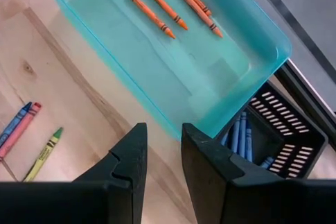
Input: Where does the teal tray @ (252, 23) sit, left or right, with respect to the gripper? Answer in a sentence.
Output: To reach the teal tray @ (252, 23), the hand has to go right.
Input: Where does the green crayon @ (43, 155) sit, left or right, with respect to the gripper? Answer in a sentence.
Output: To reach the green crayon @ (43, 155), the hand has to go left.
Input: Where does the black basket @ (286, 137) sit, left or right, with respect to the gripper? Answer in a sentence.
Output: To reach the black basket @ (286, 137), the hand has to go right.
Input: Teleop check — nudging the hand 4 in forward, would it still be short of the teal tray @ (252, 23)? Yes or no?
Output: yes
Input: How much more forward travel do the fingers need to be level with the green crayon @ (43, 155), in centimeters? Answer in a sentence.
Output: Counting only the direction the gripper points, the green crayon @ (43, 155) is ahead of the jaw tips by 12.0 cm.
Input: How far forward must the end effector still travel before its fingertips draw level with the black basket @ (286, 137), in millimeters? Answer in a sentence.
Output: The forward offset of the black basket @ (286, 137) from the gripper's fingertips along the tool axis is 175 mm.
